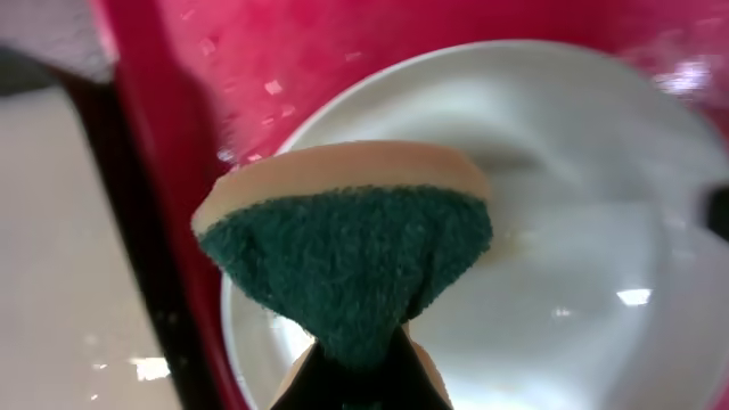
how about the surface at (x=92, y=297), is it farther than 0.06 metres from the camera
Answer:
yes
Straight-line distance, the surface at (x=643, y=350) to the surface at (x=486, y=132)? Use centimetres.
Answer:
11.1
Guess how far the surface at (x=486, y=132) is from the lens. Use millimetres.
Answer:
130
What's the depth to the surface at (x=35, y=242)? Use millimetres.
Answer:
140
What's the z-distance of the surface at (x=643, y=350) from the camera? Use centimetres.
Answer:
14.8
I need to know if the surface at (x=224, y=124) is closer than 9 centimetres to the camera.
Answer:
no
